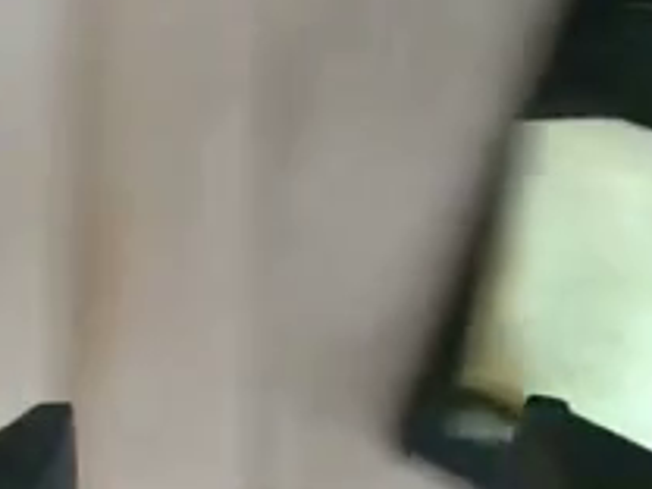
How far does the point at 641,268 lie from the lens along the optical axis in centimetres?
25.4

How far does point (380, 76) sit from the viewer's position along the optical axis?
0.234 m

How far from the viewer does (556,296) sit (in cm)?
24.4

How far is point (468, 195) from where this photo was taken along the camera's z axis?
9.64 inches

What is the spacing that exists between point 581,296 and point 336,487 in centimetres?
7.3

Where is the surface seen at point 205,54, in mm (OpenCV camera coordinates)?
(-26, -40, 219)

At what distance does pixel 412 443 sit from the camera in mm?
245

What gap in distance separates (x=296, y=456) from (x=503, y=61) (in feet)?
0.340

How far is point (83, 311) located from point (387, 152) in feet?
0.255

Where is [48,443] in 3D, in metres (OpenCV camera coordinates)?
(-0.025, 0.018, 0.091)

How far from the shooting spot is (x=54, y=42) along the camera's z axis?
207 millimetres

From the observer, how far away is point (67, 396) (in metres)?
0.214

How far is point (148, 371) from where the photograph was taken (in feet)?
0.723

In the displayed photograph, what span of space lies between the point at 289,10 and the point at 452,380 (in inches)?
3.69

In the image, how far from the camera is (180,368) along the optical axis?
8.77 inches

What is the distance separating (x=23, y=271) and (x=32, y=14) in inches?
2.08

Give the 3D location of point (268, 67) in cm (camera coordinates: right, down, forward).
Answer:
(-1.3, -3.8, 22.4)
